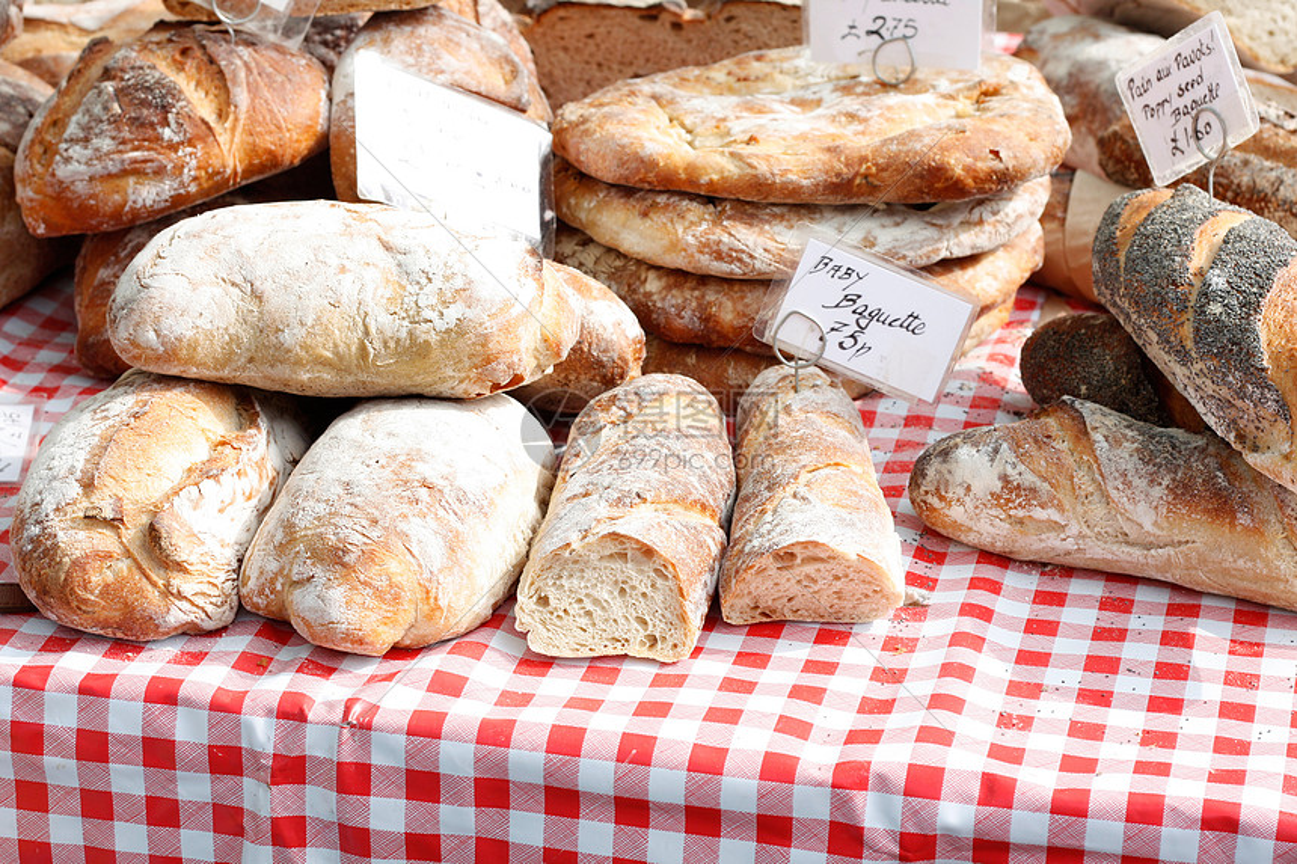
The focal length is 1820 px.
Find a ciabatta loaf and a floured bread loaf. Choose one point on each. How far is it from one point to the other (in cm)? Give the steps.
Ciabatta loaf: pixel (340, 305), depth ≈ 90.0 cm
Floured bread loaf: pixel (816, 130), depth ≈ 104.7 cm
Offset in the image plane ≈ 27.4 cm
Depth offset = 104.7 − 90.0 = 14.7 cm
Total distance = √(offset in the image plane² + depth offset²) = √(27.4² + 14.7²) = 31.1 cm
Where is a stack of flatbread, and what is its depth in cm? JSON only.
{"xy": [792, 169], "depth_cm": 100.6}
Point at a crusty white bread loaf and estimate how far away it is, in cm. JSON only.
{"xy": [784, 228], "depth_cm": 102.0}
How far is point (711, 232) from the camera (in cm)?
101.8
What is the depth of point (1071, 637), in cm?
87.9
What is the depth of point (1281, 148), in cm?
109.2
